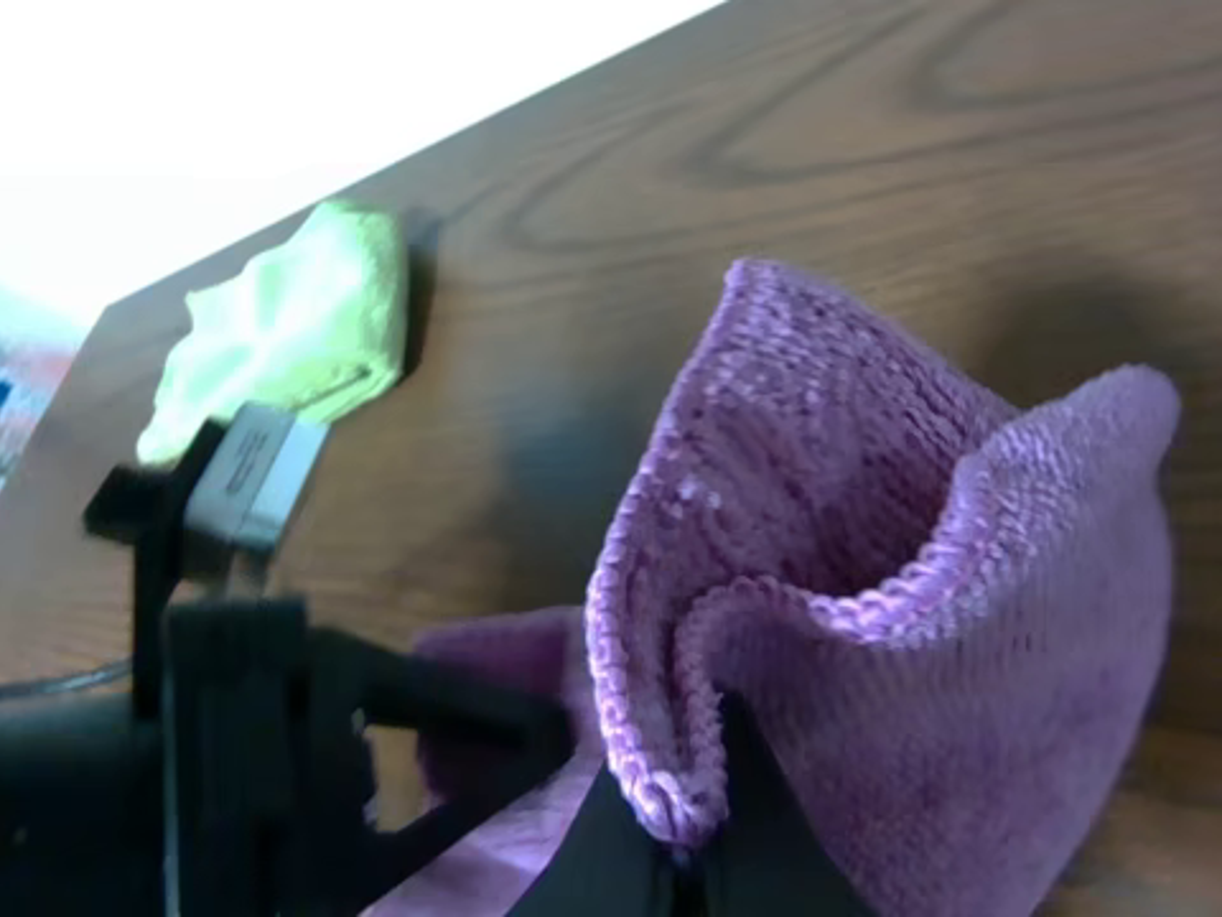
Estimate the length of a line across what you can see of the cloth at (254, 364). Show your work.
True size ≈ 17.1 cm
Edge pixels: (139, 444), (405, 261)
Size in the image = √((405 − 139)² + (444 − 261)²) = 323 px
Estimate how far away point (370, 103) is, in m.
0.515
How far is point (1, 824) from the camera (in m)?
0.148
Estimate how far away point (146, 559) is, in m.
0.193
